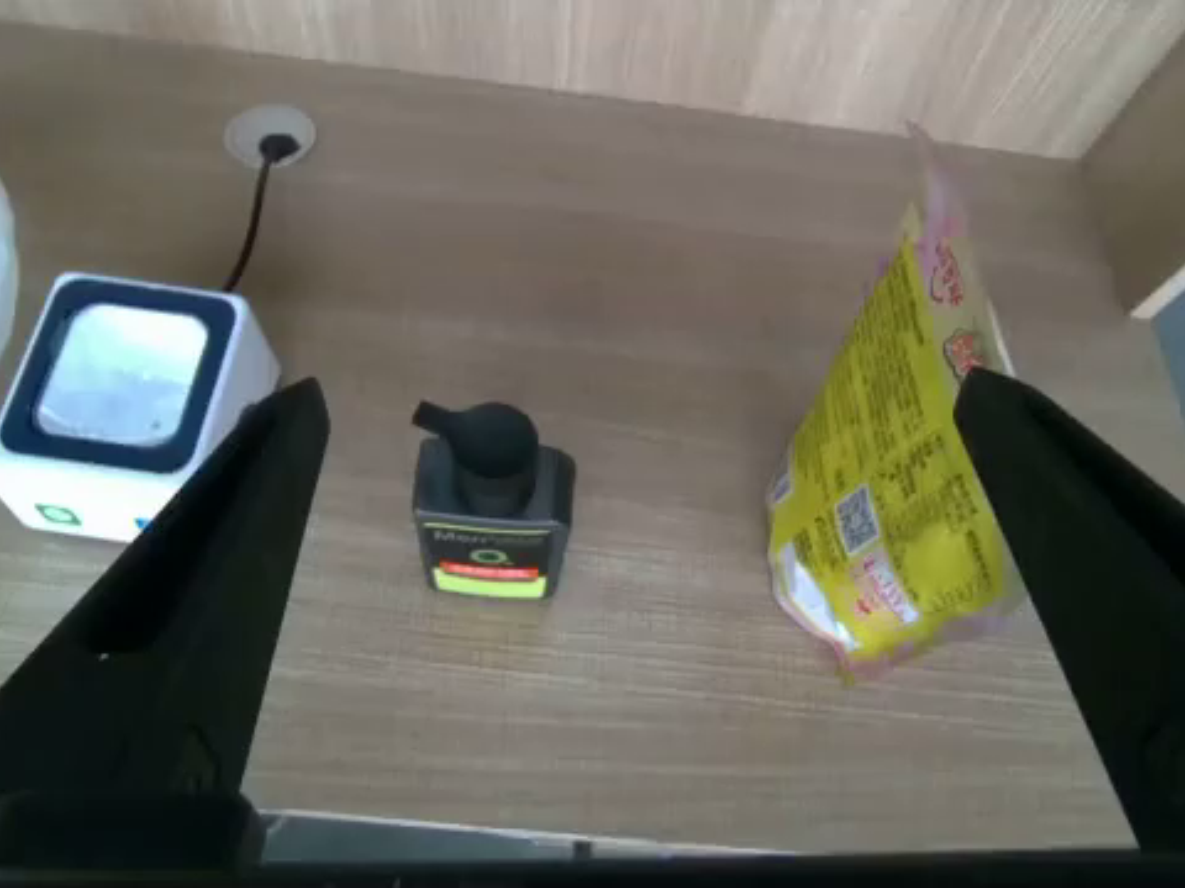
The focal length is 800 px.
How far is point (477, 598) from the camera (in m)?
0.40
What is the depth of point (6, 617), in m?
0.37
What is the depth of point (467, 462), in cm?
28.2
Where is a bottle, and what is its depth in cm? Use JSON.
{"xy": [492, 482], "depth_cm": 28.4}
